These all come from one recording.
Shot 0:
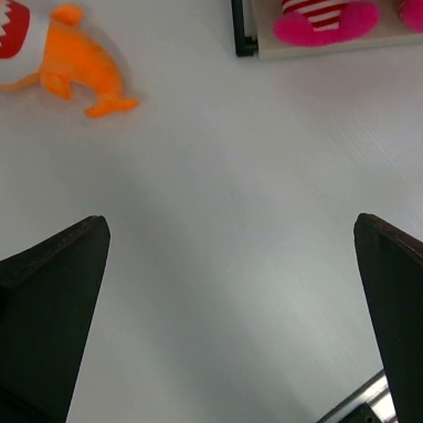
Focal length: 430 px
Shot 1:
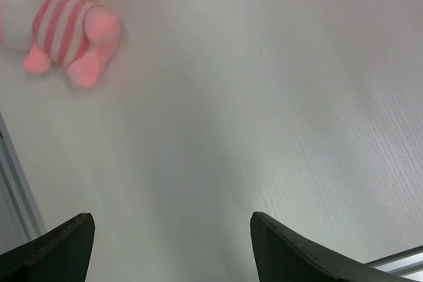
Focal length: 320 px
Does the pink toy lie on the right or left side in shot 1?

Left

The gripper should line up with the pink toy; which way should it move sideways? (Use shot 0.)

Right

